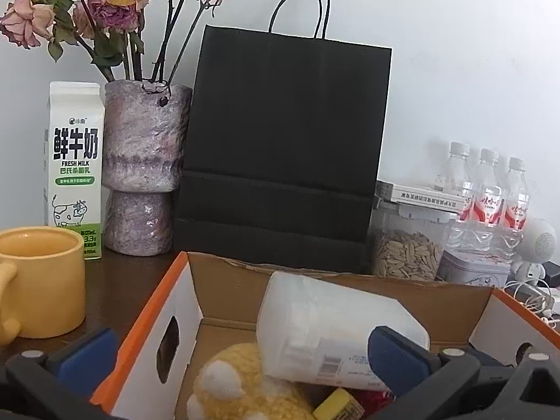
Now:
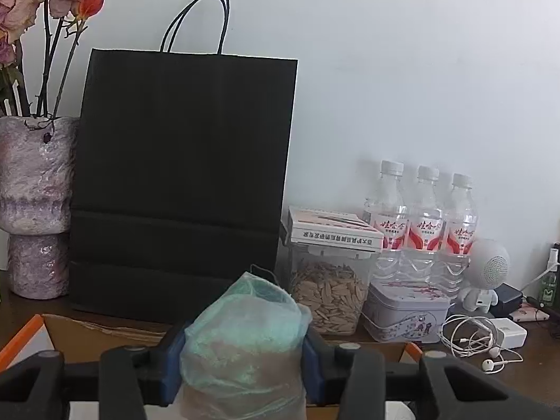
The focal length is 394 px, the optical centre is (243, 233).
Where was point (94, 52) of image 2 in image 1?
[208, 29]
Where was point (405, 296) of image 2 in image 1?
[474, 259]
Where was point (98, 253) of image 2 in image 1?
[206, 211]
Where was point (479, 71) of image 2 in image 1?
[530, 69]
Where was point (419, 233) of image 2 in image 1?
[482, 207]
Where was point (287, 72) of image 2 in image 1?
[383, 59]
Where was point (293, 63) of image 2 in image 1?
[388, 51]
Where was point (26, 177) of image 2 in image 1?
[139, 137]
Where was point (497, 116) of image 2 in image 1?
[545, 109]
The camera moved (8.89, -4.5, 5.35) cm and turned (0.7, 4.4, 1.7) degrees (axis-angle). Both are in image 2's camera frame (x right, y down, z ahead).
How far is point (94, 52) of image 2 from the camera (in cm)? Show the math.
Same point in image 1: (208, 29)
Lens distortion: too large to triangulate
Depth by eye ~ 41.5 cm
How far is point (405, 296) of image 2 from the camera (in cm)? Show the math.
Same point in image 1: (474, 259)
Lens distortion: too large to triangulate
Depth by eye ~ 46.9 cm
